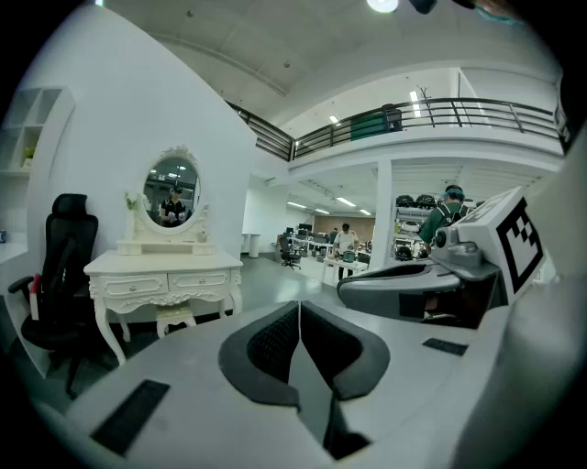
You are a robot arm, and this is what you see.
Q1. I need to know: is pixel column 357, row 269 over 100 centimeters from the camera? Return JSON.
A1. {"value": true}

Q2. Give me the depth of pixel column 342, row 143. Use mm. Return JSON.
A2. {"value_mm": 2667}

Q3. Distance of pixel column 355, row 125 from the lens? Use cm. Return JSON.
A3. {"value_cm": 245.3}

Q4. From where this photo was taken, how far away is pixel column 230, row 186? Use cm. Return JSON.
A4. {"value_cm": 120.9}

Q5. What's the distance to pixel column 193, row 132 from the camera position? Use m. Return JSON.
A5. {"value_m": 0.844}

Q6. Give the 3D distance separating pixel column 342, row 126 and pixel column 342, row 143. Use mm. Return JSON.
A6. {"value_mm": 496}

